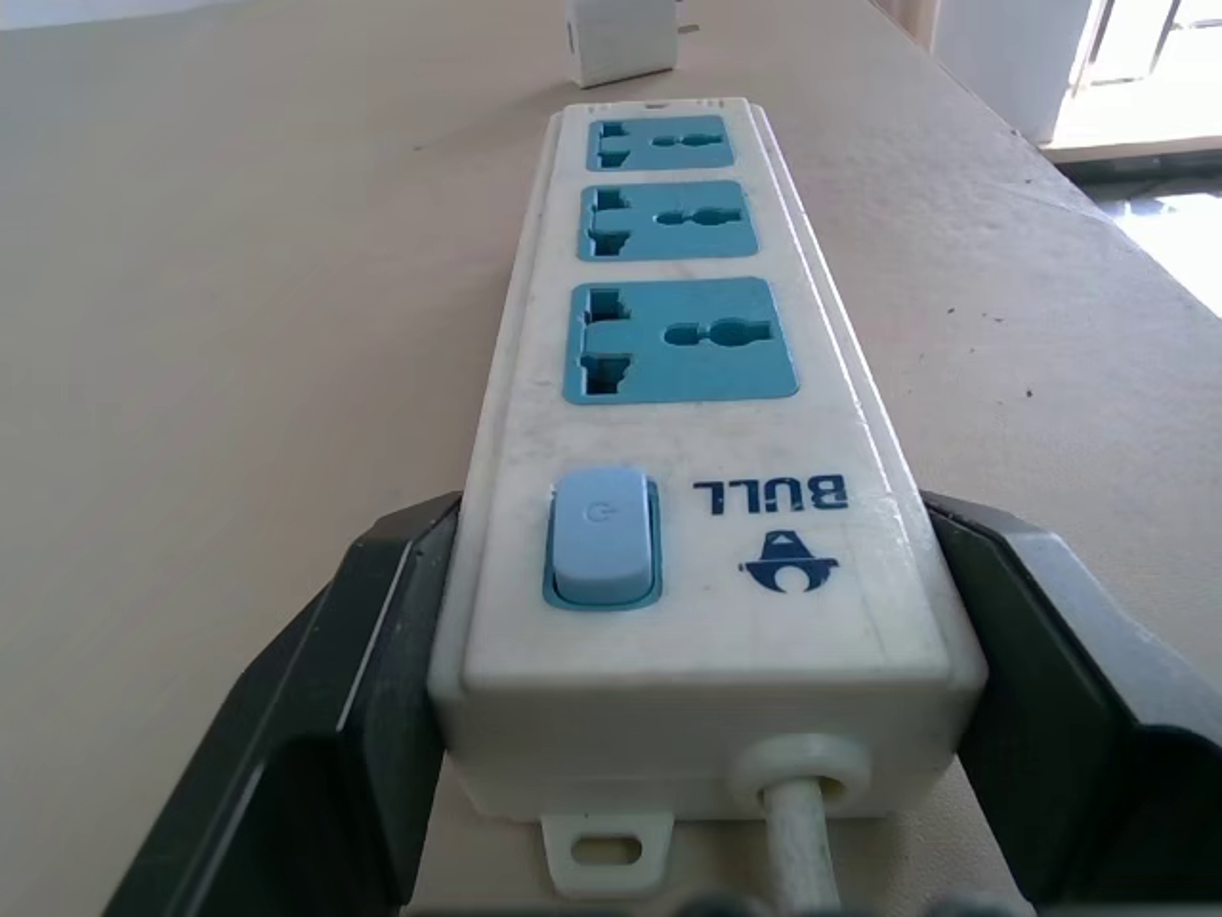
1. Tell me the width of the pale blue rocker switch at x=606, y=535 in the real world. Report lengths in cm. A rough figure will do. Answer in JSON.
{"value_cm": 1}
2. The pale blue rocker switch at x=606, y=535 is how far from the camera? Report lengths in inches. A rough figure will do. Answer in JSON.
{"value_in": 3}
